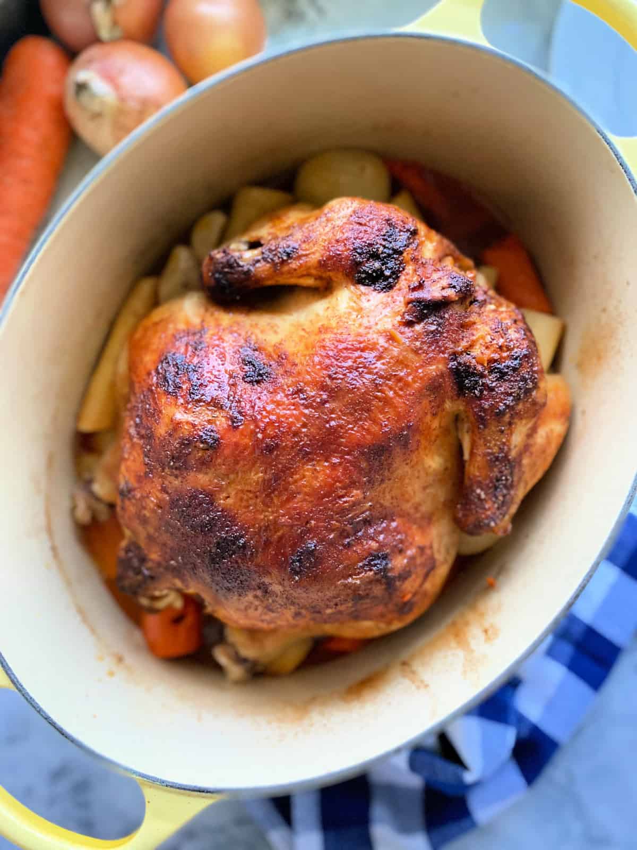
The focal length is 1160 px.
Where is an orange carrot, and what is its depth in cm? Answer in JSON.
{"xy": [447, 205], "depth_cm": 65.8}
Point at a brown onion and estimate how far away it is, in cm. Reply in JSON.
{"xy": [117, 91], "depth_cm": 63.5}
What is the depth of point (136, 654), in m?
0.630
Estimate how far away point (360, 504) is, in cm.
55.1
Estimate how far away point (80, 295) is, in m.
0.604
